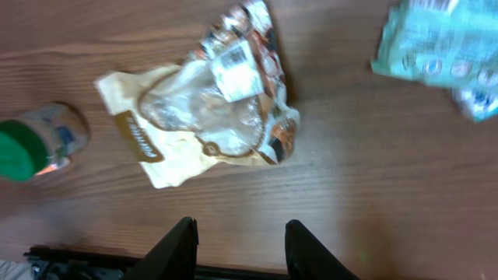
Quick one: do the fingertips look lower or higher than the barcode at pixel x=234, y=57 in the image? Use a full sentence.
In the image, the fingertips appear lower than the barcode at pixel x=234, y=57.
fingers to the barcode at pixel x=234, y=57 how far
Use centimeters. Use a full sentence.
The barcode at pixel x=234, y=57 sits 17.3 cm from the gripper's fingertips.
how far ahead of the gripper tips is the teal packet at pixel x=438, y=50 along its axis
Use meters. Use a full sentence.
The along-axis distance from the fingertips to the teal packet at pixel x=438, y=50 works out to 0.123 m.
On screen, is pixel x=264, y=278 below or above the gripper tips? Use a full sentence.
Pixel x=264, y=278 appears below the gripper tips in the photo.
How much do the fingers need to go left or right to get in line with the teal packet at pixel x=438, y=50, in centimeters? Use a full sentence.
Measured sideways from the fingers, the position of the teal packet at pixel x=438, y=50 is 14.0 cm right.
